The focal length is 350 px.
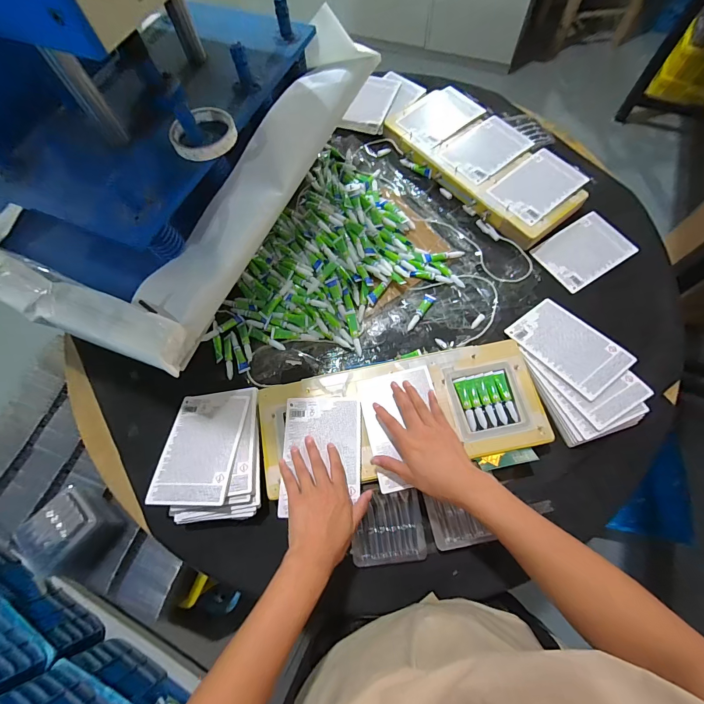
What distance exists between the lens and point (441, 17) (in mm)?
1928

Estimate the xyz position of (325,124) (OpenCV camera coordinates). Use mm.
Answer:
(-47, -397, 604)

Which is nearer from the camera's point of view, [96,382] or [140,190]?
[140,190]

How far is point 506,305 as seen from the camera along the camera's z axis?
630 millimetres

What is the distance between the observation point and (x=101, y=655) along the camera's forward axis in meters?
0.572

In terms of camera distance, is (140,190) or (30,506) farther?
(30,506)

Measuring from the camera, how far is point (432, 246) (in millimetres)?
691

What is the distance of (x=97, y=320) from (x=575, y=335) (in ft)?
2.406

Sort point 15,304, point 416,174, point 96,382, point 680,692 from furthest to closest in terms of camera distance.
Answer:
point 416,174
point 96,382
point 15,304
point 680,692

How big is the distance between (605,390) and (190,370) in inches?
26.61

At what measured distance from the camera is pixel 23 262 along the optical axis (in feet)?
1.656

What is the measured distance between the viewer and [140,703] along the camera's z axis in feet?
1.661

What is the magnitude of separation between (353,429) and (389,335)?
0.623 ft

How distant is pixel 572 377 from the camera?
55.2 centimetres

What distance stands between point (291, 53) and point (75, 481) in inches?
34.12

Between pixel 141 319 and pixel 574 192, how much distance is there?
2.574 ft

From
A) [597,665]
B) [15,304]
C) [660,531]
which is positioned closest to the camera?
[597,665]

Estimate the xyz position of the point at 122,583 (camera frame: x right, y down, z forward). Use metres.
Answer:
(-0.401, 0.405, 0.606)

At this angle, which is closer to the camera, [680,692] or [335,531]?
[680,692]

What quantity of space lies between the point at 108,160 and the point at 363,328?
0.444m

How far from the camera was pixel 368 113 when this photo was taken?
819 millimetres

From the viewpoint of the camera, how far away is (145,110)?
524 mm

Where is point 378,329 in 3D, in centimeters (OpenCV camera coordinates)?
(4.8, -4.1, 62.4)
